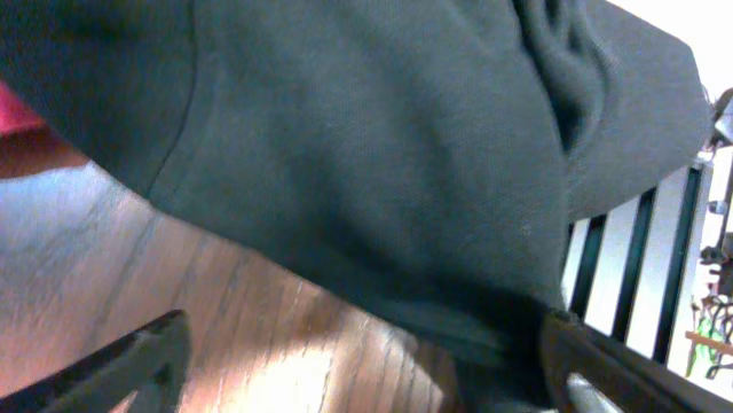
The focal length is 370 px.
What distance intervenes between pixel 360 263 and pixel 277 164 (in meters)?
0.041

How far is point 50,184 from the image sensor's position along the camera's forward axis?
130 mm

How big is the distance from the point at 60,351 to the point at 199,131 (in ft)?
0.294

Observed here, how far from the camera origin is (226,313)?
135 millimetres

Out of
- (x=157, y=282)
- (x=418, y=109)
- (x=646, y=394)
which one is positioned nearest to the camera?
(x=646, y=394)

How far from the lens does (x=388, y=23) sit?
4.36 inches

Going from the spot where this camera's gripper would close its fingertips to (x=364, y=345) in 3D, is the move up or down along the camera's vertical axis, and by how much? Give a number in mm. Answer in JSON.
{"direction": "down", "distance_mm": 19}

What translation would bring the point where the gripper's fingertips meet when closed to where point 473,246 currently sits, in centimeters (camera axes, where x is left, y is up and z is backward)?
(-3.1, 2.3, -1.0)

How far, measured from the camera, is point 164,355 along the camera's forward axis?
0.084 meters

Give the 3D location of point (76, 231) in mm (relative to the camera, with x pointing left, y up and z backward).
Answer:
(101, -9, -130)

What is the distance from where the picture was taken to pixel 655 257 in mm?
151

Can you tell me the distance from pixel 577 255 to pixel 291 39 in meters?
0.135

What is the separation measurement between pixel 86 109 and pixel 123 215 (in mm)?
38

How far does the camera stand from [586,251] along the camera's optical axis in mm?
152

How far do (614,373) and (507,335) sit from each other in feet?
0.141

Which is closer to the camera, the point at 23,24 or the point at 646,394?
the point at 646,394

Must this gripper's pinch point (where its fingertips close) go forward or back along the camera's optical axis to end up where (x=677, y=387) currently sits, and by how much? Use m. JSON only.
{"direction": "back", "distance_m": 0.035}

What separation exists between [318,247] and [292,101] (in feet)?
0.154

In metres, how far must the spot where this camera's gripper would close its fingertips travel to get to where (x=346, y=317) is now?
0.048

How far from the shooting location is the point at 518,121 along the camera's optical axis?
0.110 m

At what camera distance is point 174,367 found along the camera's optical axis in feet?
0.293

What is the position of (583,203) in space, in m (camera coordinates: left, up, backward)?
(-0.081, 0.000, -0.136)

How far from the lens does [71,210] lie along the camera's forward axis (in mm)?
130

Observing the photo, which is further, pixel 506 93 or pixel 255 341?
pixel 255 341

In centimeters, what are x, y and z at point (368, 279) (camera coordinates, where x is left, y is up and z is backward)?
(-0.2, -2.4, -12.1)

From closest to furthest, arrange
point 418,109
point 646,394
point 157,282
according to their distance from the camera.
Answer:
point 646,394, point 418,109, point 157,282
